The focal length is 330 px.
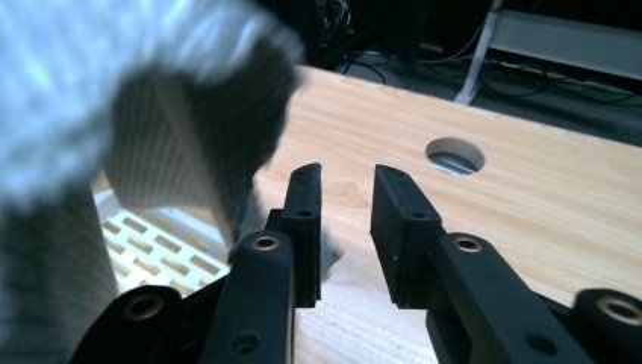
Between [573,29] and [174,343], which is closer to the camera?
[174,343]

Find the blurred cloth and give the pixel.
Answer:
(93, 78)

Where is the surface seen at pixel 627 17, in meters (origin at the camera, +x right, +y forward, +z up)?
(1.232, 1.319, 0.658)

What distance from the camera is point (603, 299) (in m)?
0.057

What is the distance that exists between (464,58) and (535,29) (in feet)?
1.590

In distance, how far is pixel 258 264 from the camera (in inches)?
2.53

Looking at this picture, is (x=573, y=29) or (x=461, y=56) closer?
(x=573, y=29)

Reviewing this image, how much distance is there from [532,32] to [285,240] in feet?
4.960

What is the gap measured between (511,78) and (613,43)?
1.645ft

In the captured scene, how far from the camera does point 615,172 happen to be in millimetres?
268

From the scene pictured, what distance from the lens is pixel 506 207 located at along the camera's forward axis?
0.245 m

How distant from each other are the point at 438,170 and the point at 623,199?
0.445ft

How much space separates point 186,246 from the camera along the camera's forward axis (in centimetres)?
21.0

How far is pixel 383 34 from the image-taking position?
172.0cm

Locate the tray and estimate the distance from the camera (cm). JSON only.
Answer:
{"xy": [153, 244], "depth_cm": 21.1}

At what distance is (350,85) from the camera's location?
37.6 centimetres

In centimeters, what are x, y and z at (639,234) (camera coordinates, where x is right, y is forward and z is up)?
(22.0, 22.6, -3.6)

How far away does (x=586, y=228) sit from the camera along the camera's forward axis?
230mm

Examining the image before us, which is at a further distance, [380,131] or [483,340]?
[380,131]
